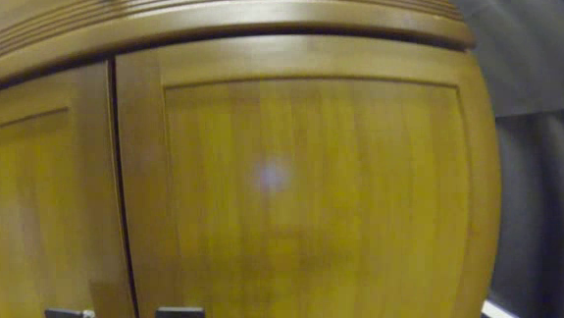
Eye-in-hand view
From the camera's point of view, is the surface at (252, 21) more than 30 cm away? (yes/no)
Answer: no
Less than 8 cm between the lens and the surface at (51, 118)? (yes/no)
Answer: no
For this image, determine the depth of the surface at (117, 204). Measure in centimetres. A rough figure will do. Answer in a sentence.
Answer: I'd say 18 cm.
